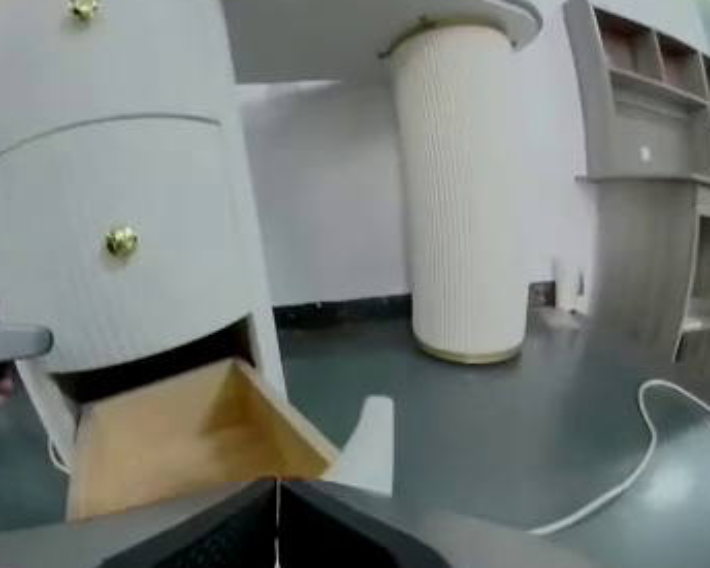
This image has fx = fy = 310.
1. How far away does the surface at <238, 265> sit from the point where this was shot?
13.3 inches
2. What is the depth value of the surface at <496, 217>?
24.7 inches
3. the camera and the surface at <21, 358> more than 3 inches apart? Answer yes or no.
yes
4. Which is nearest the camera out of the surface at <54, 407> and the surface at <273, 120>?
the surface at <54, 407>
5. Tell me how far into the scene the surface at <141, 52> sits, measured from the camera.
8.4 inches
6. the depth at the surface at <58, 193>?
7.4 inches
